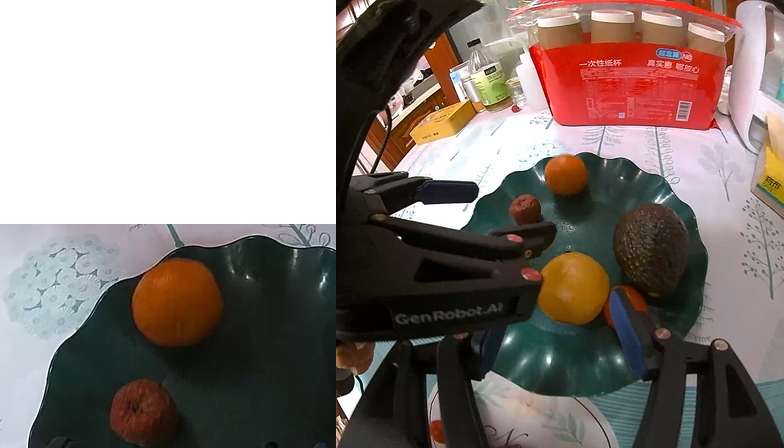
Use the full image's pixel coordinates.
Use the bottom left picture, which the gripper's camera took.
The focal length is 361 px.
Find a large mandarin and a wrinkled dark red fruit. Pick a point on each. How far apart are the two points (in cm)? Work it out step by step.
Large mandarin: pixel (178, 302), depth ≈ 17.2 cm
Wrinkled dark red fruit: pixel (145, 413), depth ≈ 16.2 cm
Gap across the image ≈ 5.3 cm
Depth gap = 17.2 − 16.2 = 1.0 cm
Total distance = √(gap across the image² + depth gap²) = √(5.3² + 1.0²) = 5.4 cm
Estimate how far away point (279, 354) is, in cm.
19.9
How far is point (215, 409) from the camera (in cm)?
18.7
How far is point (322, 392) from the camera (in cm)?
18.9
